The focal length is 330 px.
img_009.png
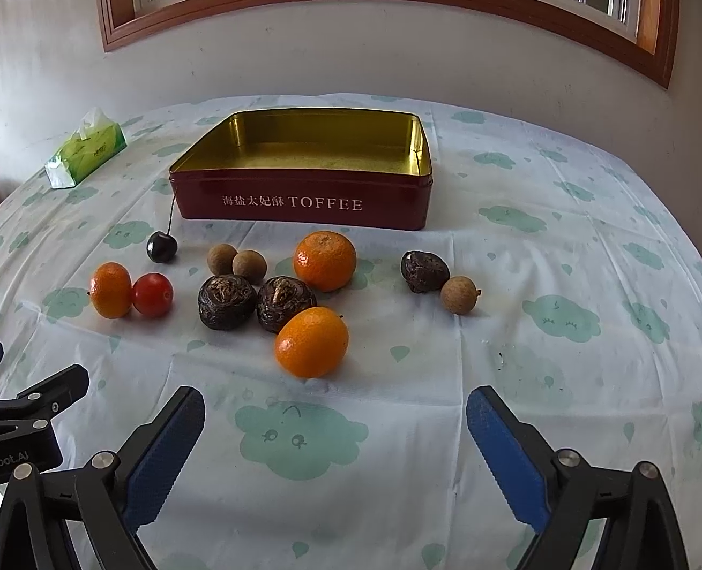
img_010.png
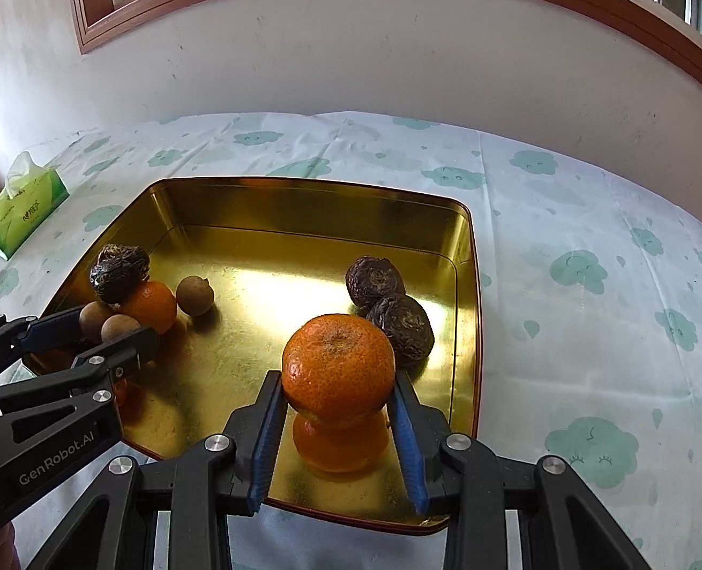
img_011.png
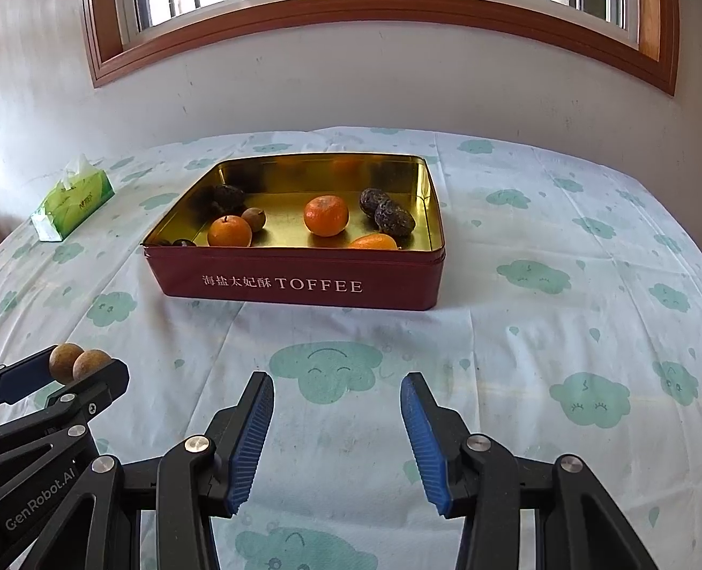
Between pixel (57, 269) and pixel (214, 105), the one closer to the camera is pixel (57, 269).
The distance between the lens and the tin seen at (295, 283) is 0.23 m.
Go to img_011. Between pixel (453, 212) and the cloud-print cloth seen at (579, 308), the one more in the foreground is the cloud-print cloth seen at (579, 308).
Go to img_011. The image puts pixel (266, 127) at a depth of 0.70 m.
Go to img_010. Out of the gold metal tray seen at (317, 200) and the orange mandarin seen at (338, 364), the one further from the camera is the gold metal tray.
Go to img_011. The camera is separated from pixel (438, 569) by 0.11 m.
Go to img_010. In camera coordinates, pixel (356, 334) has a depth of 0.11 m.
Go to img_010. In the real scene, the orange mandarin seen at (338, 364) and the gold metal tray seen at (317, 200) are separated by 0.14 m, point to point.
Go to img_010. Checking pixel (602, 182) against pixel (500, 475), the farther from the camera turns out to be pixel (602, 182).
